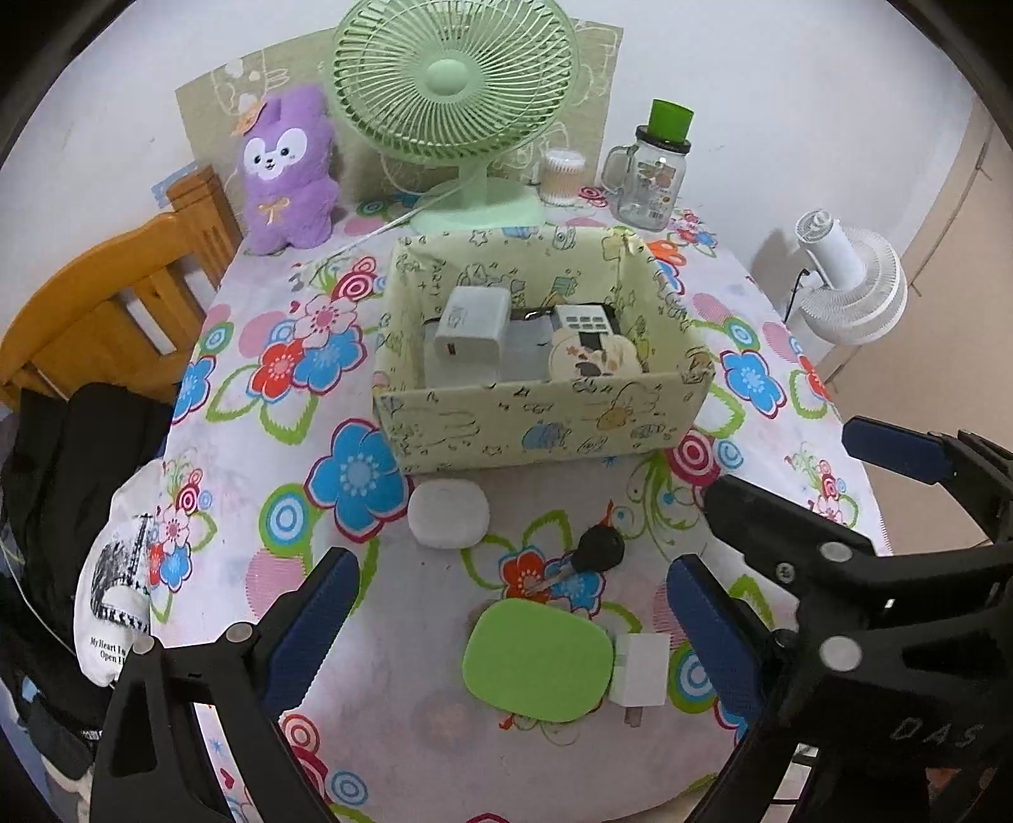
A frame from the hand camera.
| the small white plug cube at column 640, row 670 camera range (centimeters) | 18.5 |
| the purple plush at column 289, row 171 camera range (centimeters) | 31.5 |
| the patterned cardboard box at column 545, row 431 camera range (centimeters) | 22.9 |
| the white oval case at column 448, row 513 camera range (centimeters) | 24.4 |
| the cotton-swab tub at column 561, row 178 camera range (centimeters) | 42.7 |
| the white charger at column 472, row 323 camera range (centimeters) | 25.3 |
